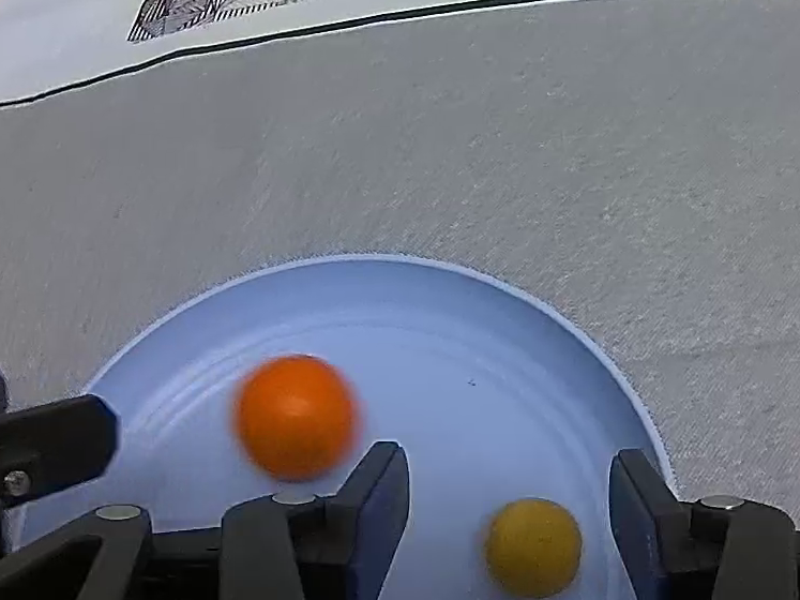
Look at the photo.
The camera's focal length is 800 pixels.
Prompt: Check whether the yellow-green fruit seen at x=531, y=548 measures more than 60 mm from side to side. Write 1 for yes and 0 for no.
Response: 0

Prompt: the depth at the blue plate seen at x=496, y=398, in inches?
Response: 9.9 in

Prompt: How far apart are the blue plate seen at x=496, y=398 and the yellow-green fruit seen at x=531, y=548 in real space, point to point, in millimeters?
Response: 60 mm

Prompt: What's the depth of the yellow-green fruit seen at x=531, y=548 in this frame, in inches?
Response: 8.0 in

